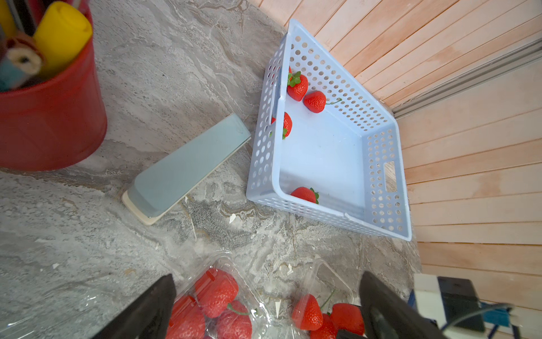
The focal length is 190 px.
<question>Relative to the gripper's current aim, how far over and up or down is the red pencil cup?
A) left: 0.121m, up: 0.065m
B) right: 0.121m, down: 0.065m
C) right: 0.121m, up: 0.065m
D) left: 0.121m, down: 0.065m</question>
<answer>A</answer>
<question>If the gripper moves 0.1m in the direction it points, is it still short of the container seen at [339, 156], or not?
A) No
B) Yes</question>
<answer>B</answer>
<question>To point directly at the strawberry seen at [217, 288], which way does the arm need to shift in the wrist camera view, upward or downward?
A) up
B) down</question>
<answer>B</answer>
<question>How far is the container seen at [339, 156] displaced sideways from the gripper fingers?
A) left: 0.161m
B) right: 0.161m</question>
<answer>B</answer>
<question>Give the lateral move that would center the gripper on the strawberry seen at [217, 288].
A) right: 0.048m
B) left: 0.048m</question>
<answer>B</answer>
<question>How far forward along the approach axis does the strawberry seen at [217, 288] sit relative to the gripper's fingertips?
A) 0.056m
B) 0.087m
C) 0.134m</question>
<answer>A</answer>
<question>how far in front of the tool tip is the red pencil cup, along the approach
A) 0.198m
B) 0.097m
C) 0.048m</question>
<answer>C</answer>
